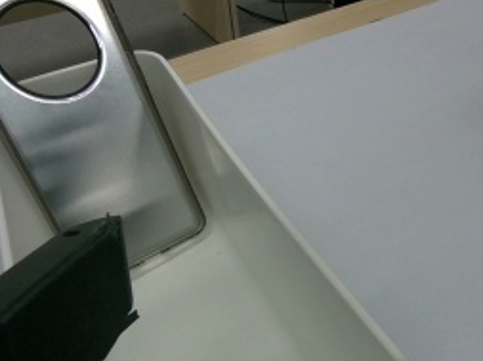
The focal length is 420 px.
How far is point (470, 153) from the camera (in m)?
0.322
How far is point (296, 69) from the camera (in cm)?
41.6
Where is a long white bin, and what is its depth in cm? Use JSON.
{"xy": [254, 348], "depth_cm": 21.6}
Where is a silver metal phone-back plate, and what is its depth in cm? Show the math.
Pixel: (88, 140)
Edges: (8, 142), (139, 76)
Size in pixels = sqrt((139 - 8)**2 + (142 - 76)**2) = 147 px
Actual size ~ 7.7 cm
Distance from the camera = focal length * actual size / size in pixels = 420 * 7.7 / 147 = 22.0 cm
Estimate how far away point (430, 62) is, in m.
0.420
